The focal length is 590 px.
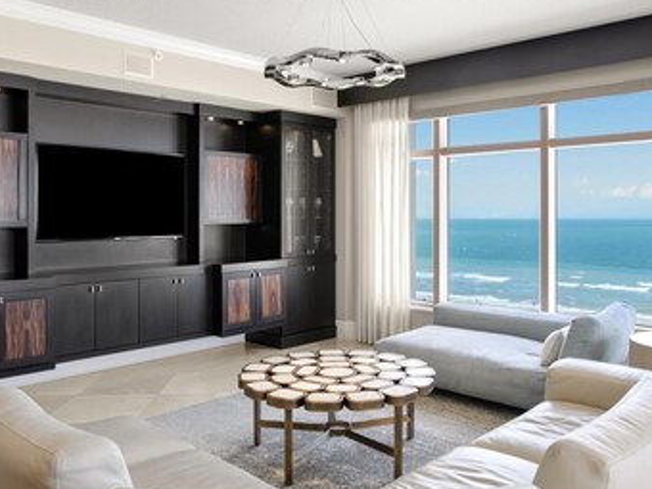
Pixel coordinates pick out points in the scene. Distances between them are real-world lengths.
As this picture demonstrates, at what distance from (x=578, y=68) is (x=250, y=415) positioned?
3642 mm

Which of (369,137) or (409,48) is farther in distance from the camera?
(369,137)

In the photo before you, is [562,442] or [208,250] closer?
[562,442]

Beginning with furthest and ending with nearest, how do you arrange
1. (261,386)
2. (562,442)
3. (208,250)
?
1. (208,250)
2. (261,386)
3. (562,442)

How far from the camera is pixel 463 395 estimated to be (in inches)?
174

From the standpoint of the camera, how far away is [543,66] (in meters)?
4.76

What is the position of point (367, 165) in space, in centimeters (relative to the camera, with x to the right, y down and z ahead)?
(45, -85, 626)

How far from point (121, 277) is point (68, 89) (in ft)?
5.38

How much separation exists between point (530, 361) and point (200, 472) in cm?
253

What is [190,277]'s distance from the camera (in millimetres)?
5724

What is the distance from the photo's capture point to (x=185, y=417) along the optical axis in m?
4.15

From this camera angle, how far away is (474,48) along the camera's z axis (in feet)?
16.9

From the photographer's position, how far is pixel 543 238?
5.18m

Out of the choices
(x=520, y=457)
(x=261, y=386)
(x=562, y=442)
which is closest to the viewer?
(x=562, y=442)

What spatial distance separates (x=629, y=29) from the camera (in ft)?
13.9

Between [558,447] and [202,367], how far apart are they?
14.9 feet

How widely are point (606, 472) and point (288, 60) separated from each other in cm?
272

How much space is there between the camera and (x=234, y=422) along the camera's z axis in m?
4.02

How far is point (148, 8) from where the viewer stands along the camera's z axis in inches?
163

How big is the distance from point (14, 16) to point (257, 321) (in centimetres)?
332

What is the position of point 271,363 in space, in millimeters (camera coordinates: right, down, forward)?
(-328, 726, 3729)

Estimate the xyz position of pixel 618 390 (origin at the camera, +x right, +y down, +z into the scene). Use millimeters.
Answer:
(1384, 684, 2751)

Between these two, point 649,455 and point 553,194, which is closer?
point 649,455
